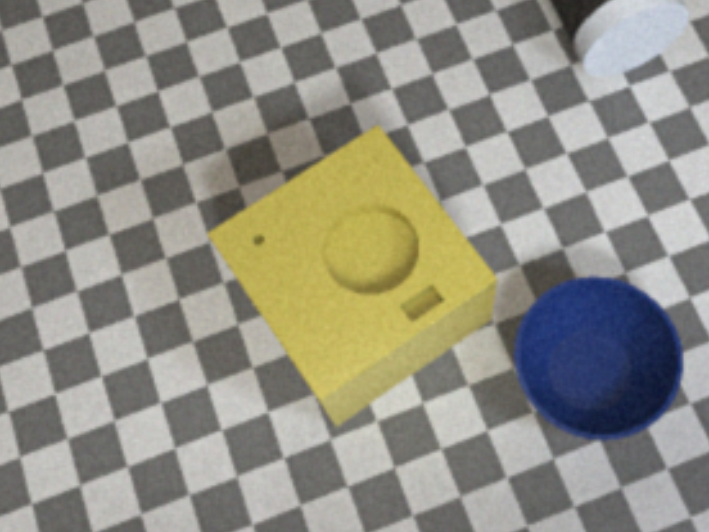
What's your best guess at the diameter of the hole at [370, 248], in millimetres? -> Approx. 51 mm
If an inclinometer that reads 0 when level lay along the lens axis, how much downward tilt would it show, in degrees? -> Approx. 70°
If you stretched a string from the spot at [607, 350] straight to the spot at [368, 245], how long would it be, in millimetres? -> Approx. 154 mm
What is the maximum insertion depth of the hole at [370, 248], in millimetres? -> Approx. 12 mm
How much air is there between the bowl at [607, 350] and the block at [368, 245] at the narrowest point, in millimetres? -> Approx. 18 mm
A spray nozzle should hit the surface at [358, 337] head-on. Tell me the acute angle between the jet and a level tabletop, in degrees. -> Approx. 90°
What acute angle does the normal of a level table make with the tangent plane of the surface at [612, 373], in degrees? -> Approx. 90°
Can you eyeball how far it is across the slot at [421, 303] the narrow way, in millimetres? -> Approx. 11 mm
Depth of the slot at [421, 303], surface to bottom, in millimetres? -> Approx. 9 mm
